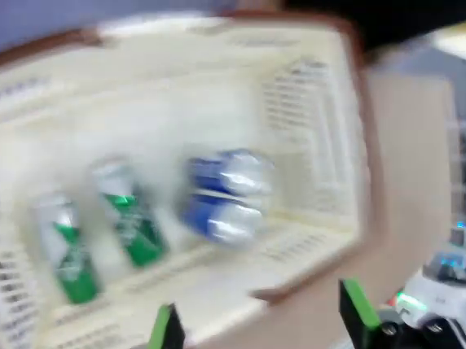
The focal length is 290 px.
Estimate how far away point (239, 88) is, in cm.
41.7
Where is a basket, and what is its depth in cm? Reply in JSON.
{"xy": [153, 85], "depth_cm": 35.1}
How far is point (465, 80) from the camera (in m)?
2.98
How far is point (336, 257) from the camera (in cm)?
31.2
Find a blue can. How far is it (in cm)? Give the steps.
Location: (238, 172)
Endpoints: (230, 150), (230, 194)
Span in the image = 194 - 150 = 44 px
Actual span ~ 4.5 cm
Distance from the camera = focal length * actual span / span in the image = 290 * 4.5 / 44 = 29.7 cm
